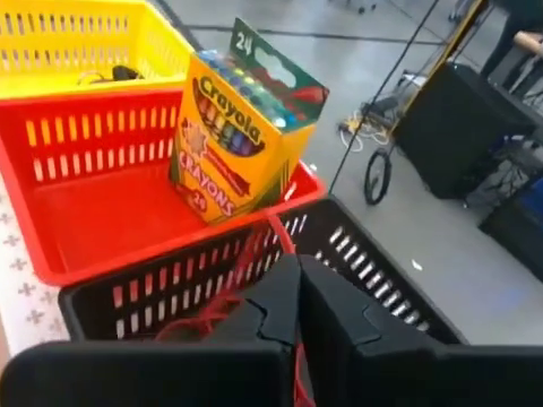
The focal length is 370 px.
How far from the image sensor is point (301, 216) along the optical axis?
217mm

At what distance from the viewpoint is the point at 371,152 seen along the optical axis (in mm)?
2310

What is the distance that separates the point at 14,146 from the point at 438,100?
230.2 centimetres

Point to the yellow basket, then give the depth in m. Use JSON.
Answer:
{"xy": [44, 45], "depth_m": 0.274}

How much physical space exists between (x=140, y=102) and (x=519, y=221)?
232.8 centimetres

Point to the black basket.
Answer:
(385, 295)

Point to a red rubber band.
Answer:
(206, 322)

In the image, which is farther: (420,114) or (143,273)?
(420,114)

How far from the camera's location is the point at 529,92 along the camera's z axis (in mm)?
2334

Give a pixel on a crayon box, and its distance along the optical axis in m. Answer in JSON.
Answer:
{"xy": [232, 135], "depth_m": 0.192}

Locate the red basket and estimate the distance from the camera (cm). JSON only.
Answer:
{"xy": [79, 215], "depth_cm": 21.8}

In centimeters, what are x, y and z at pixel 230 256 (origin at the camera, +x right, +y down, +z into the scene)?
(-2.2, 2.8, 19.3)

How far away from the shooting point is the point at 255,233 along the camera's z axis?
0.194 metres

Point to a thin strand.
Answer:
(277, 231)

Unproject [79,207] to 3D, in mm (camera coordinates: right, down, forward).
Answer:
(-117, 2, 222)

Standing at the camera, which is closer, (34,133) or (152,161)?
(34,133)

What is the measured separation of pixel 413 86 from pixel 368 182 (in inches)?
54.07

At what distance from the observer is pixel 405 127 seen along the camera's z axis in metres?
2.335

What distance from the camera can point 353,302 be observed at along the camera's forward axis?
7.3 centimetres

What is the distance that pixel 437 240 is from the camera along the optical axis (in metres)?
1.931

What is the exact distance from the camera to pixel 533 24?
7.153ft

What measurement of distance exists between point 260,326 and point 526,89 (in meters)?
2.771
